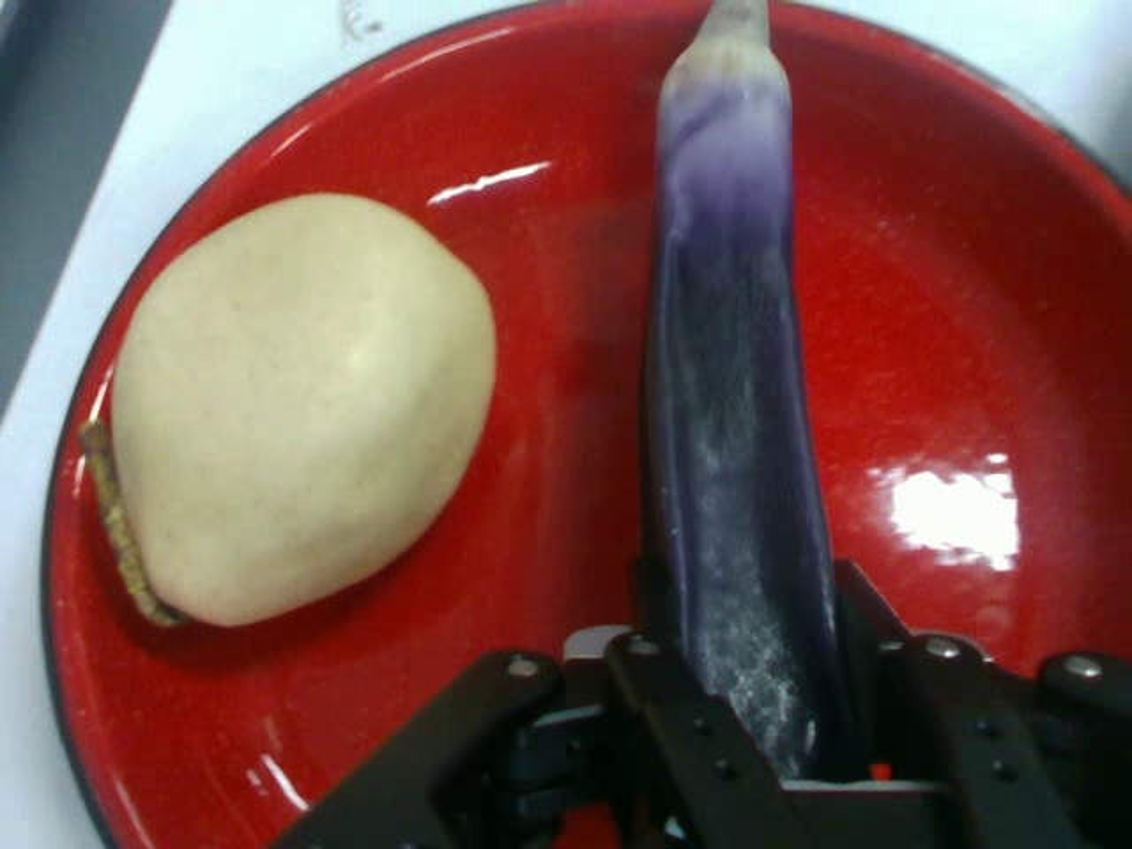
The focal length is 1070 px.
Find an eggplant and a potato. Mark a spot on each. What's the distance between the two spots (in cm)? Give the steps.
Eggplant: pixel (734, 427), depth ≈ 18.1 cm
Potato: pixel (292, 407), depth ≈ 19.5 cm
Offset across the image ≈ 7.8 cm
Depth offset = 19.5 - 18.1 = 1.4 cm
Total distance = √(offset across the image² + depth offset²) = √(7.8² + 1.4²) = 7.9 cm
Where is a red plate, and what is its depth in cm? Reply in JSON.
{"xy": [989, 319], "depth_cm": 25.3}
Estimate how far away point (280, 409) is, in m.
0.195
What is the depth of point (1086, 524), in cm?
23.3
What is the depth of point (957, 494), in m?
0.243
